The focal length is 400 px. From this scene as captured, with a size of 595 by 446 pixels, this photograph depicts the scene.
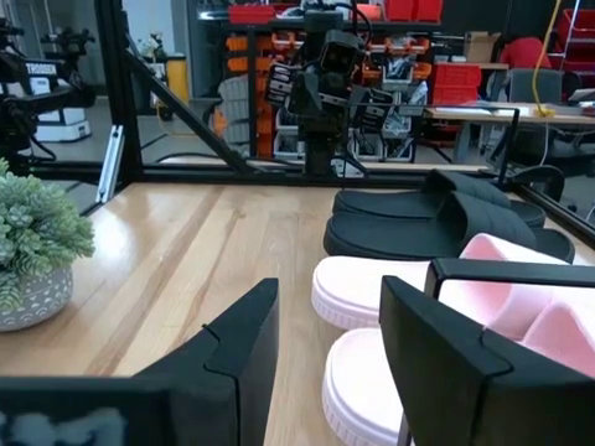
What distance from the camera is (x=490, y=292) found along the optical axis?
27.6 cm

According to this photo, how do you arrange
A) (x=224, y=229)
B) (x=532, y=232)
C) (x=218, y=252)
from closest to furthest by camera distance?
(x=532, y=232), (x=218, y=252), (x=224, y=229)

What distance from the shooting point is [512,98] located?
2.540 meters

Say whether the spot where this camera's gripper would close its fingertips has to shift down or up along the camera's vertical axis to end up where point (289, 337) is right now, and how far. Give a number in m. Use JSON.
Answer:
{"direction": "down", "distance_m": 0.083}

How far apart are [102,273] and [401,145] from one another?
1.982 metres

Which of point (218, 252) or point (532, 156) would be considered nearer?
point (218, 252)

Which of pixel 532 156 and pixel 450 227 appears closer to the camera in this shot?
pixel 450 227

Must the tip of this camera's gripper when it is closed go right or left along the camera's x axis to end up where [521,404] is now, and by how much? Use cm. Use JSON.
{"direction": "right", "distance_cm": 2.0}

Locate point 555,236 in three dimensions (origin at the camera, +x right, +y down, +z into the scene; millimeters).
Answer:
(238, 12, 372)

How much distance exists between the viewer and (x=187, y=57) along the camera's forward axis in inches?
175.65

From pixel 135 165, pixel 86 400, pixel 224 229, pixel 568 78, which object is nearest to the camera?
pixel 86 400

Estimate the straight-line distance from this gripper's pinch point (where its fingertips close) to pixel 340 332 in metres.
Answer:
0.267

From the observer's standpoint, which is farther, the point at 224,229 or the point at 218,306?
the point at 224,229

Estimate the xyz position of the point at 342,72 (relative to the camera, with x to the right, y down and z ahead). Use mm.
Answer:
(64, -216, 576)

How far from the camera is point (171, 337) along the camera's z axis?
352 mm

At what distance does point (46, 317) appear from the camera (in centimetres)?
35.8

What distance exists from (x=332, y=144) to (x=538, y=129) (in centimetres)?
224.2

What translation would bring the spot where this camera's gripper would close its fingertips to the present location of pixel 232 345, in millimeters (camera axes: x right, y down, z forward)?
(-19, 1, -43)

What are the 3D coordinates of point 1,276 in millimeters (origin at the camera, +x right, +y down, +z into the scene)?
(-228, 42, 301)

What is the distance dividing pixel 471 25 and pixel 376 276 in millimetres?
4174

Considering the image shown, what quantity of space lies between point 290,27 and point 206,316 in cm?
206.9

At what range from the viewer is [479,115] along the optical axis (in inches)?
82.19

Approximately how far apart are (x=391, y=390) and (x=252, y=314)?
149 mm

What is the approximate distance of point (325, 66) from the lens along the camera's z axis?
576 mm

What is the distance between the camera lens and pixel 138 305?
1.300ft

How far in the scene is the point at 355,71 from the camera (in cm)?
60.5

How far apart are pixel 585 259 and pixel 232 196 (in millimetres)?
519
